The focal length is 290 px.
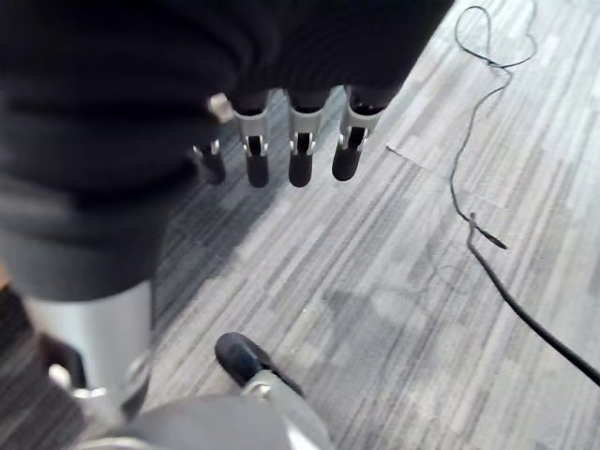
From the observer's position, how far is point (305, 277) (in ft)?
2.066

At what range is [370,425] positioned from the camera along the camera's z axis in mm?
537

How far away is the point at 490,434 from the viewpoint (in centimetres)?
53.4

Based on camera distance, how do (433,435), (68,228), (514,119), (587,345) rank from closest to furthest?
(68,228), (433,435), (587,345), (514,119)

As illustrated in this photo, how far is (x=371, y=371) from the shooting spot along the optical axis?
56.8 cm

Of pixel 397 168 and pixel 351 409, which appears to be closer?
pixel 351 409

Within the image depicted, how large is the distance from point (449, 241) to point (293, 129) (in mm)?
617

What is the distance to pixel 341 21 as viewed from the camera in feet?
0.217

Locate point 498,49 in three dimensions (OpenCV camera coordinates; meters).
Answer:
(0.632, -0.595, 0.903)

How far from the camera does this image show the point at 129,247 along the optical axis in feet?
0.229

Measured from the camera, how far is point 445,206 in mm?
702

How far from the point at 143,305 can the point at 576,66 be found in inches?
52.57

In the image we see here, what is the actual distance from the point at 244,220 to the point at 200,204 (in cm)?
11.1

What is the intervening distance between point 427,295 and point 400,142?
0.399 metres

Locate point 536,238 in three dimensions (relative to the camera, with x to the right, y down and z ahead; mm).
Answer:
(561, -8, 679)

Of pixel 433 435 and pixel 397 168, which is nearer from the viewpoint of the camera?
pixel 433 435

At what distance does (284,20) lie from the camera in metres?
0.061

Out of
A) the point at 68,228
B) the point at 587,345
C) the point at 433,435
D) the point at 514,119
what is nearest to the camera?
the point at 68,228

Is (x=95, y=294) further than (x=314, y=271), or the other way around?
(x=314, y=271)

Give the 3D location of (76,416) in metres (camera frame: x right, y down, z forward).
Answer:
(-0.388, 0.313, 0.524)

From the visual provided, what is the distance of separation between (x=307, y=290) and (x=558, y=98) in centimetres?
91.7

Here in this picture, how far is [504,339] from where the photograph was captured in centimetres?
59.6

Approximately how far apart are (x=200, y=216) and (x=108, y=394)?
604 mm
